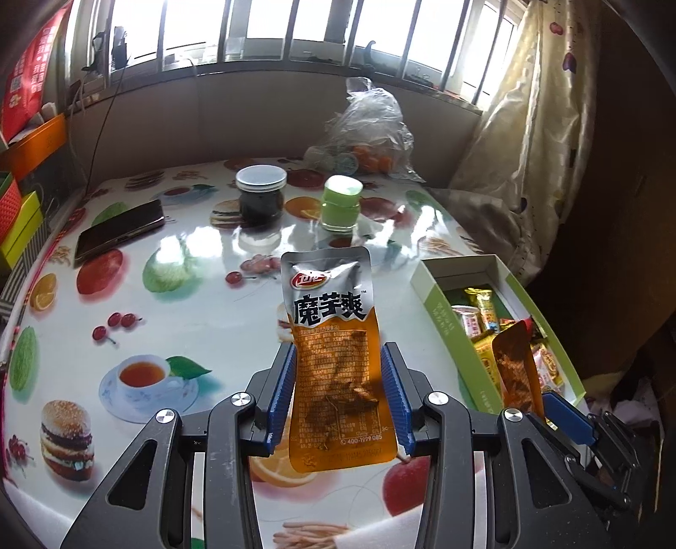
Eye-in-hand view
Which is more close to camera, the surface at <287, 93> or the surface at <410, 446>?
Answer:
the surface at <410, 446>
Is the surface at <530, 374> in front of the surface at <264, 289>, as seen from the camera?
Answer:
yes
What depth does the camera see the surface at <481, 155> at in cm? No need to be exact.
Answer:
61 cm
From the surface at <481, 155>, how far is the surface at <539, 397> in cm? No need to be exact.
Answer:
72 cm
